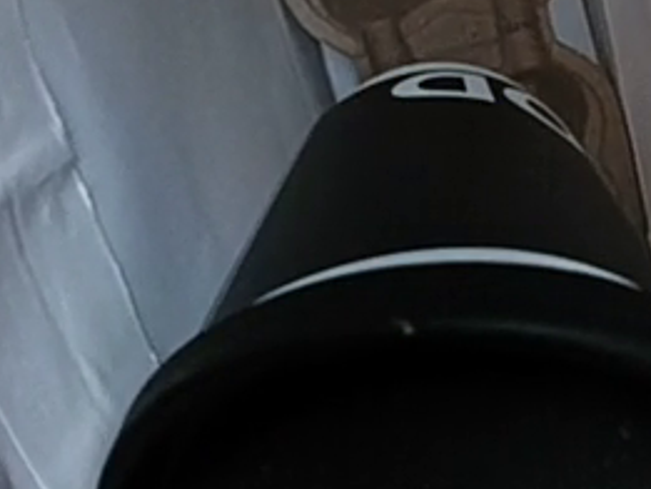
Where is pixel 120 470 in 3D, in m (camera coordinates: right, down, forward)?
(-0.022, 0.024, 0.086)

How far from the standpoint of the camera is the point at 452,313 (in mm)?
74

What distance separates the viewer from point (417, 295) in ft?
0.248

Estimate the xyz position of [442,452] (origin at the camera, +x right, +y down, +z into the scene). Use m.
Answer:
(0.010, 0.018, 0.070)

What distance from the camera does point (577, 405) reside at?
73mm

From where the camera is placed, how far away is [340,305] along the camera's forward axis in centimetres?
7.7

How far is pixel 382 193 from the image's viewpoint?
10.7cm

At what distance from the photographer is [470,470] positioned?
0.068 meters

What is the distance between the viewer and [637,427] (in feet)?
0.237

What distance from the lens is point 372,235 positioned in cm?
9.3

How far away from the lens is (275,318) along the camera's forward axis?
78 millimetres
